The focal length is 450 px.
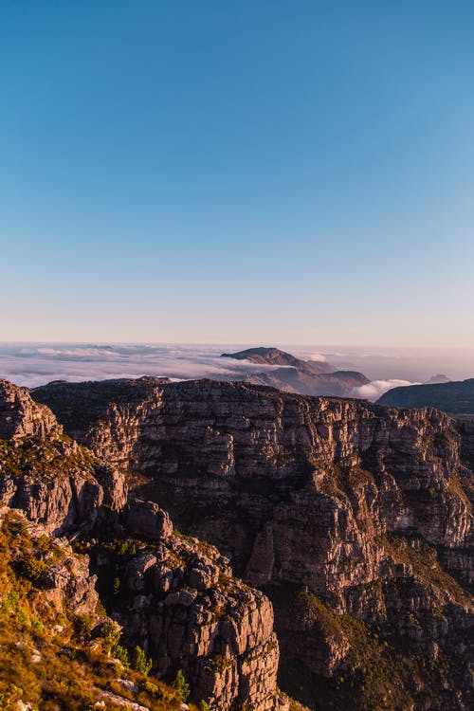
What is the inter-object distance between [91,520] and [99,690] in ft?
136

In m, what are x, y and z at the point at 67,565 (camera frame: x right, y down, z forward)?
(-22.02, 27.33, 59.03)

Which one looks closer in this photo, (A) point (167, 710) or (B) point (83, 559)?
(A) point (167, 710)

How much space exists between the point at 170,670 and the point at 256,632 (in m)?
14.0

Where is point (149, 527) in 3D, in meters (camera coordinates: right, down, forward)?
(-15.15, 29.73, 78.38)

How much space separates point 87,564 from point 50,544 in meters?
8.12

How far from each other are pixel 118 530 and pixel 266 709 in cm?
3511

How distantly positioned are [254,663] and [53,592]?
1304 inches

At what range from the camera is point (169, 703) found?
42969 mm

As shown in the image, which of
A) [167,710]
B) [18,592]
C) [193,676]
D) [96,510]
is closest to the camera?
[167,710]

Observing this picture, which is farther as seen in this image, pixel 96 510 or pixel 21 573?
pixel 96 510

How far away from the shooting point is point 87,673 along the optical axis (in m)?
39.8

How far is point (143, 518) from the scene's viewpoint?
79062mm

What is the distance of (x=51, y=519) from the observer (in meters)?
72.7

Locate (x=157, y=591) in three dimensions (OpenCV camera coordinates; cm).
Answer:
(-1178, 3506, 6750)

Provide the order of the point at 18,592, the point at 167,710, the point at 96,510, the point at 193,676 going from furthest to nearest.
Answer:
the point at 96,510 > the point at 193,676 > the point at 18,592 > the point at 167,710

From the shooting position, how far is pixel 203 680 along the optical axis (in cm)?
6194

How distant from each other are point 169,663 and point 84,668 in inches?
1073

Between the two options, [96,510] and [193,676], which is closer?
[193,676]

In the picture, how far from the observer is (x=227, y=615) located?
6719 cm

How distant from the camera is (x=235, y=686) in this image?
6512 cm

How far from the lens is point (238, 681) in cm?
6556

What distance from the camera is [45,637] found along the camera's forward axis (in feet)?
140
